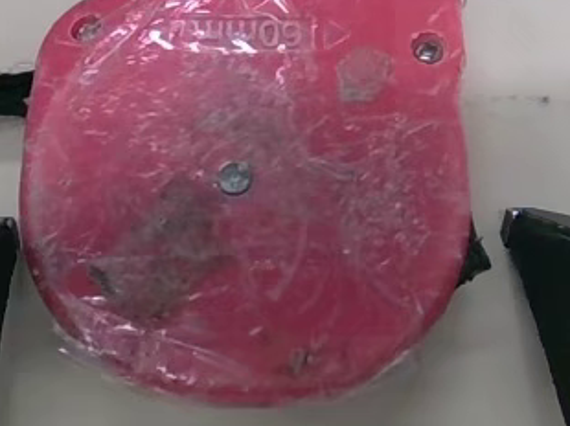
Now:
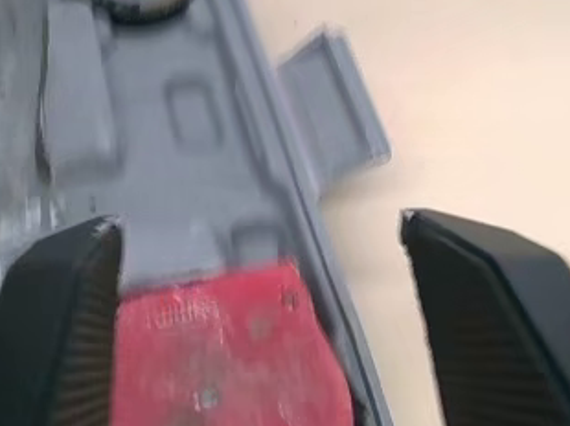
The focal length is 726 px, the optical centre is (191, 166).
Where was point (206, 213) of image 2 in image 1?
out of view
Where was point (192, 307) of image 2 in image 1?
moved
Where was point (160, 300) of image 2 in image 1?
moved
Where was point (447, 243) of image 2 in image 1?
on the gripper
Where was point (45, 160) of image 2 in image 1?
out of view
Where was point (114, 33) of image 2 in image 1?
out of view
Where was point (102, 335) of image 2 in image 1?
on the gripper
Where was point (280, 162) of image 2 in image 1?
out of view
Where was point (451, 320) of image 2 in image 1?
on the gripper
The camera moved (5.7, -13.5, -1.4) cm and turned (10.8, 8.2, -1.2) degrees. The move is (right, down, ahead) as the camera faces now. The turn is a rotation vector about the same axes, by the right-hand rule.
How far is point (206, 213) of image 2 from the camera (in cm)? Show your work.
Match in image 1: out of view, so can't triangulate
Depth by eye ≈ 19.7 cm
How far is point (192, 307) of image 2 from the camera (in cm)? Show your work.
Match in image 1: it moved, so can't triangulate
Depth by eye ≈ 17.6 cm
